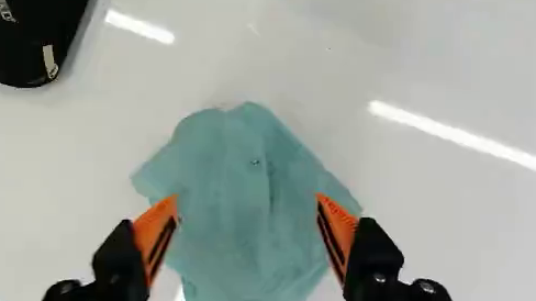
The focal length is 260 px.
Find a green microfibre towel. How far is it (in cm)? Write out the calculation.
Location: (247, 254)
Edge pixels: (164, 147), (309, 293)
Apparent span = √((309 - 164)² + (293 - 147)²) = 206 px
Actual span ≈ 21.4 cm
Distance = focal length · actual span / apparent span = 260 · 21.4 / 206 = 27.0 cm
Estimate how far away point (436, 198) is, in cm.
29.0
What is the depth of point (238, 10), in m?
0.306
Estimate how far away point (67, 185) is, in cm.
27.4
